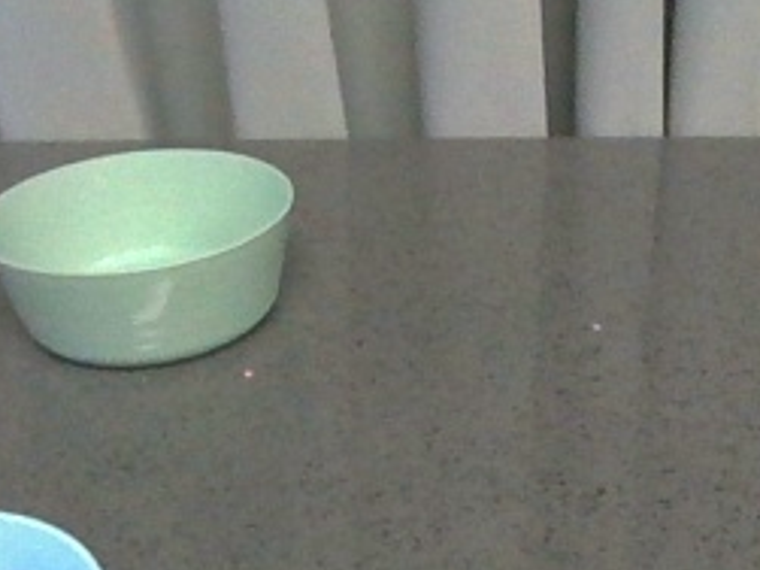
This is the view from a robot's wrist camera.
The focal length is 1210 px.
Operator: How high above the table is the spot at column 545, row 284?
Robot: around 0.0 cm
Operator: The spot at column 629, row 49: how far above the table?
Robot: around 4.5 cm
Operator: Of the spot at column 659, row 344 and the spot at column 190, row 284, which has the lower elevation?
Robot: the spot at column 659, row 344
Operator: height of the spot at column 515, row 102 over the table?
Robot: around 1.6 cm
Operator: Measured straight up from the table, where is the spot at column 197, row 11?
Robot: around 6.0 cm
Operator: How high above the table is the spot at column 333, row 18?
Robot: around 5.8 cm
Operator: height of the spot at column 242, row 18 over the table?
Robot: around 6.2 cm
